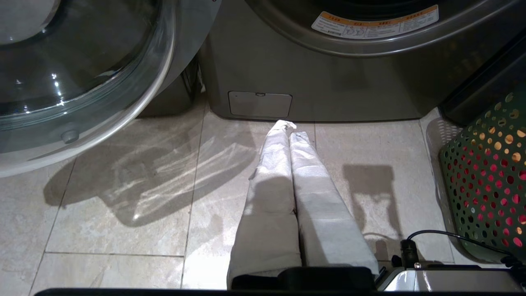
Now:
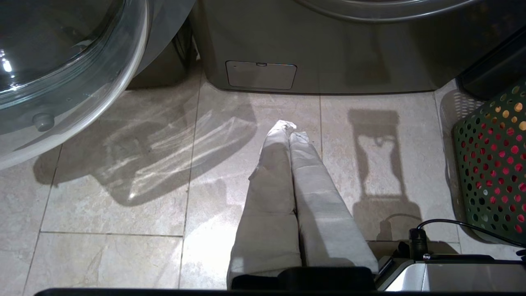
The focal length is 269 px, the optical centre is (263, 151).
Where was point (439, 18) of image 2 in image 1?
[413, 54]
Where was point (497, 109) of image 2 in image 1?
[474, 132]
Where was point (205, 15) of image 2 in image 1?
[212, 51]
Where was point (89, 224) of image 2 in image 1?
[93, 245]
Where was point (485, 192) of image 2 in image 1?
[472, 210]
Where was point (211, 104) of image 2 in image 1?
[213, 131]
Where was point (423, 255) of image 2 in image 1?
[414, 264]
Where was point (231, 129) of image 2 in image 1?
[232, 154]
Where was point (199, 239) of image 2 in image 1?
[200, 259]
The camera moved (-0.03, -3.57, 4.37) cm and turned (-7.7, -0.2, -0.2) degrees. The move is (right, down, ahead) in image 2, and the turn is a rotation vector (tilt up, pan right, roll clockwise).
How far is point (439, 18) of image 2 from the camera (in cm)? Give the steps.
Same point in image 1: (413, 54)
Lens distortion: small
Corrected for the turn = (413, 54) rotated by (7.7, 0.2, 0.2) degrees = (424, 11)
Parallax in x = 424 - 439 = -15 px
Pixels from centre = 424 - 263 = 161 px
Depth = (focal length * move right - pixels from centre * move ahead) / parallax = (269 * (-0.03) - 161 * 4.37) / (-15) = (-8.07 - 703.57) / (-15) = -711.64 / (-15) = 47.4 cm
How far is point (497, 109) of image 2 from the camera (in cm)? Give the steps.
Same point in image 1: (474, 132)
Lens distortion: small
Corrected for the turn = (474, 132) rotated by (7.7, 0.2, 0.2) degrees = (480, 96)
Parallax in x = 480 - 497 = -17 px
Pixels from centre = 480 - 263 = 217 px
Depth = (focal length * move right - pixels from centre * move ahead) / parallax = (269 * (-0.03) - 217 * 4.37) / (-17) = (-8.07 - 948.29) / (-17) = -956.36 / (-17) = 56.3 cm
